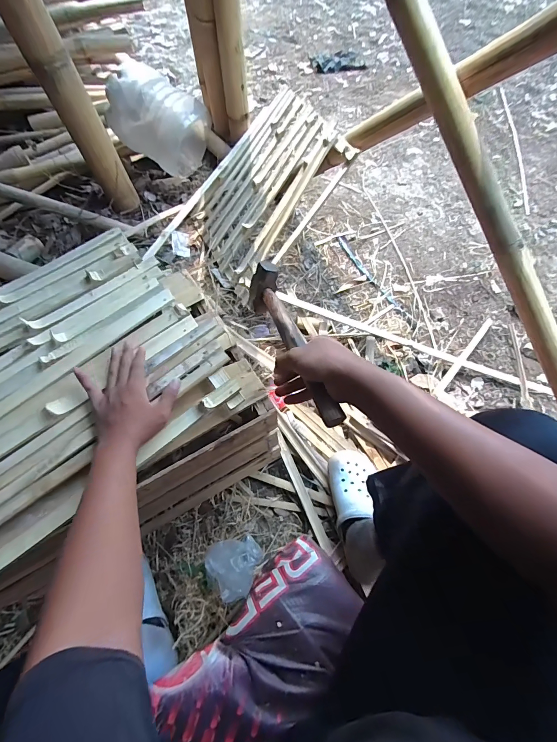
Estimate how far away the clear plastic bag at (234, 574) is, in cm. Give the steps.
Opposite edges: (234, 538), (234, 603)
True span across the view ~ 13.5 cm
Span in pixels = 603 - 538 = 65 px
Focal length ~ 340 px
Depth = focal length * true span / span in pixels = 340 * 13.5 / 65 = 70.6 cm
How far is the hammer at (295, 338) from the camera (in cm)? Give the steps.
Opposite edges: (257, 266), (332, 428)
True span across the view ~ 24.6 cm
Span in pixels = sqrt((332 - 257)**2 + (428 - 266)**2) = 179 px
Depth = focal length * true span / span in pixels = 340 * 24.6 / 179 = 46.7 cm
